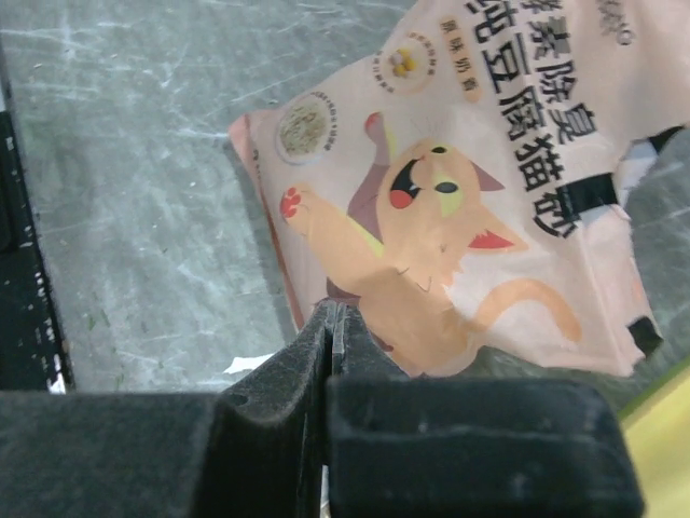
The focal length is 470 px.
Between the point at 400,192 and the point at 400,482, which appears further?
the point at 400,192

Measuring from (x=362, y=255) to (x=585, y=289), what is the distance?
12.5cm

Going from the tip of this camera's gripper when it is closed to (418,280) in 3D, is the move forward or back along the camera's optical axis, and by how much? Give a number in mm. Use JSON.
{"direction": "forward", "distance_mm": 119}

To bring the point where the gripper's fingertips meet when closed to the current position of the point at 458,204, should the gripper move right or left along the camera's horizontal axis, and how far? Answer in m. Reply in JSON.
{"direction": "right", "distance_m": 0.068}

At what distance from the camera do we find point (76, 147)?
1.247 ft

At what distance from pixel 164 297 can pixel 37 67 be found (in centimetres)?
22.7

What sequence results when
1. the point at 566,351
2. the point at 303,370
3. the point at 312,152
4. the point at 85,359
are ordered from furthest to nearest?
the point at 85,359, the point at 312,152, the point at 566,351, the point at 303,370

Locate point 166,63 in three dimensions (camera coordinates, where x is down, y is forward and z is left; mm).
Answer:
(-168, 402, 153)

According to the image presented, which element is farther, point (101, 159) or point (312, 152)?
point (101, 159)

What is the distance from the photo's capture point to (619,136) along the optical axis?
0.233m

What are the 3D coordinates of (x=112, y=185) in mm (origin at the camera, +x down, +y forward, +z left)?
(-59, 375, 185)

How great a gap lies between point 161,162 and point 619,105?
0.325 meters

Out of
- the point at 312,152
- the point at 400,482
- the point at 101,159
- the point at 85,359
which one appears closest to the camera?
the point at 400,482

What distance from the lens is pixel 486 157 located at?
10.73 inches

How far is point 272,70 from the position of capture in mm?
407

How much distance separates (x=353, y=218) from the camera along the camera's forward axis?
292mm

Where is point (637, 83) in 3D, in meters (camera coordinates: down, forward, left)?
(-0.085, 0.221, -0.142)

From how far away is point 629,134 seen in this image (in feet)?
0.752

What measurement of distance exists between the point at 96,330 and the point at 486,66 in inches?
12.73

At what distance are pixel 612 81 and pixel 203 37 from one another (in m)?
0.332

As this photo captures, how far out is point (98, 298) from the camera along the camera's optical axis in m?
0.355

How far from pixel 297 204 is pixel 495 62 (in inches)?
5.84

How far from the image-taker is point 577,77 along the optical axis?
0.248m

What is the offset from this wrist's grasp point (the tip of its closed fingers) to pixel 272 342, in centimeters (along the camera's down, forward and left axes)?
(4.5, 20.6, 5.3)

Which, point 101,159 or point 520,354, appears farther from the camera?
point 101,159

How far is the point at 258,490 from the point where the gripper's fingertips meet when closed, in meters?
0.100

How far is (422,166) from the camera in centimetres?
28.1
